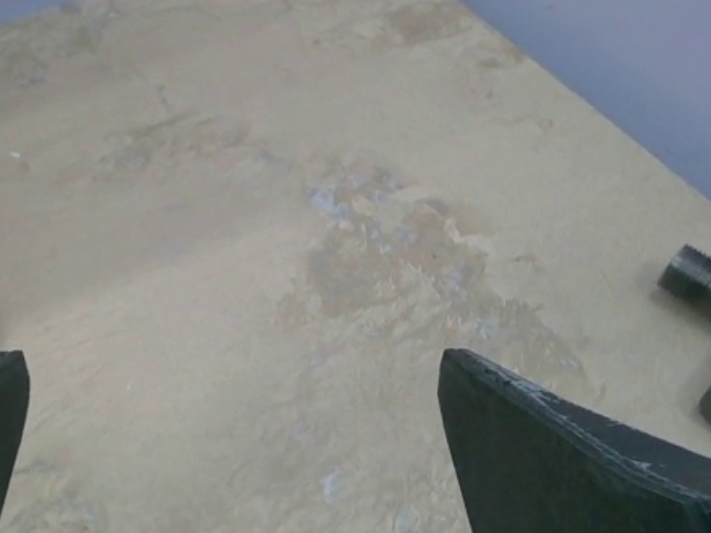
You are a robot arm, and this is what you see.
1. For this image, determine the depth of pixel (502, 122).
Its depth is about 38.2 centimeters.
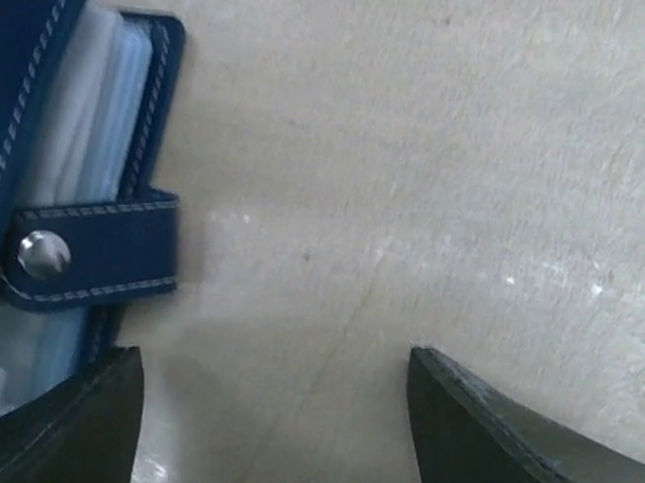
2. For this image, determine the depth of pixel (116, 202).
Its depth is about 14.4 centimeters.
